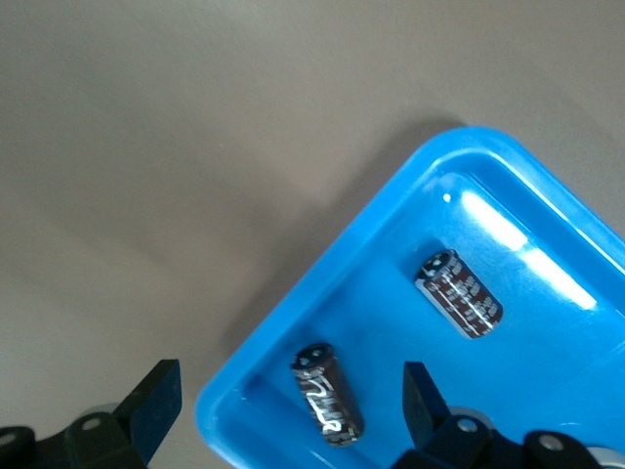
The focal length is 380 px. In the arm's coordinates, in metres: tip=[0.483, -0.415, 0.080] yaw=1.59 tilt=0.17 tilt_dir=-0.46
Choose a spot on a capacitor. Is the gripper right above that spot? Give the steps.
Capacitor: at (315, 366)
Going straight down, the gripper lands at: (305, 320)
Offset right in the picture ≈ 0.005 m
Offset up in the picture ≈ -0.030 m
Picture right, in the arm's axes = (cos(yaw), sin(yaw)) = (cos(1.59), sin(1.59)) = (-0.019, 1.000)
Picture up, in the arm's axes = (-sin(yaw), cos(yaw)) = (-1.000, -0.019)
Move = offset right * picture right + offset up * picture up = 0.005 * (-0.019, 1.000) + (-0.030) * (-1.000, -0.019) = (0.030, 0.006) m
Target = tip + move = (0.483, -0.415) + (0.030, 0.006) = (0.513, -0.409) m
Distance to move = sqrt(0.030^2 + 0.006^2) = 0.031 m
Lined up (within 0.02 m)? 0.031 >= 0.02, so no
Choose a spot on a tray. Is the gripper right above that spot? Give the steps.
Tray: at (472, 194)
Going straight down, the gripper lands at: (305, 320)
Offset right in the picture ≈ 0.097 m
Offset up in the picture ≈ 0.071 m
Picture right, in the arm's axes = (cos(yaw), sin(yaw)) = (cos(1.59), sin(1.59)) = (-0.019, 1.000)
Picture up, in the arm's axes = (-sin(yaw), cos(yaw)) = (-1.000, -0.019)
Move = offset right * picture right + offset up * picture up = 0.097 * (-0.019, 1.000) + 0.071 * (-1.000, -0.019) = (-0.073, 0.096) m
Target = tip + move = (0.483, -0.415) + (-0.073, 0.096) = (0.410, -0.319) m
Distance to move = sqrt((-0.073)^2 + 0.096^2) = 0.121 m
Lined up (within 0.02 m)? 0.121 >= 0.02, so no
